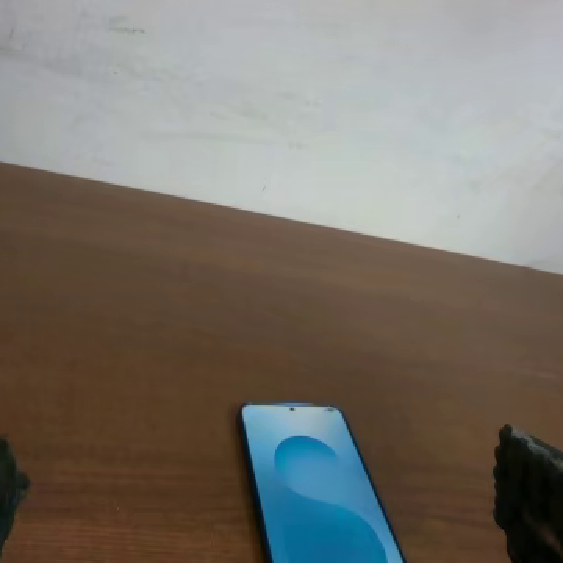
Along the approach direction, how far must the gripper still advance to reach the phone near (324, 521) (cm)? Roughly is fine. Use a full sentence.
The axial distance from the jaws to the phone near (324, 521) is 12 cm.
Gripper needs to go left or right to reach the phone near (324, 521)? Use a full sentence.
Aligning the TCP with the phone near (324, 521) requires a shift to the right.
